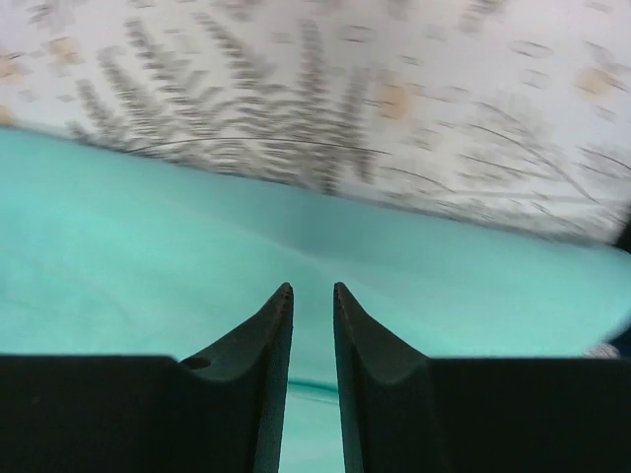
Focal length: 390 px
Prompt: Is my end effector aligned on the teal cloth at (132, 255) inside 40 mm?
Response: No

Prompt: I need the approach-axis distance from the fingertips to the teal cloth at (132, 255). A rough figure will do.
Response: 4 cm

